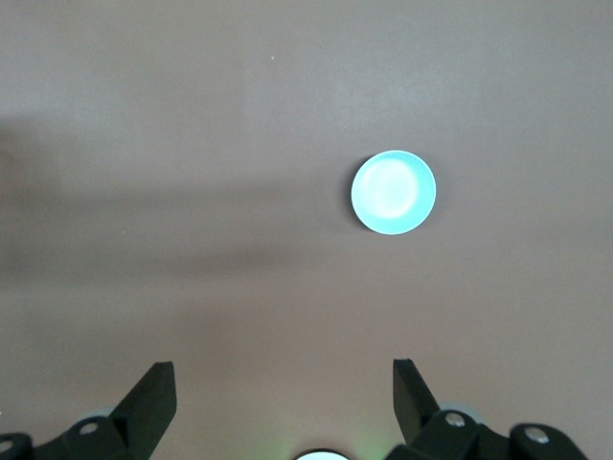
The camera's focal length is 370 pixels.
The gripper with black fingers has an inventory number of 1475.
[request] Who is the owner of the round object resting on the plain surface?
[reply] The photo cannot tell.
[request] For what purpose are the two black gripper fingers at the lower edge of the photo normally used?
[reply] They are normally used to grasp and hold objects.
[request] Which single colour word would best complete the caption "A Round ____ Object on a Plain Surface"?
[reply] Turquoise
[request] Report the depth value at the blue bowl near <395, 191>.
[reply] It's roughly 568 mm from the lens.
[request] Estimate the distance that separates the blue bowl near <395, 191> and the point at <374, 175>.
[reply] Around 41 mm, point to point.
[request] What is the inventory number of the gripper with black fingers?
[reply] Inventory number 1475
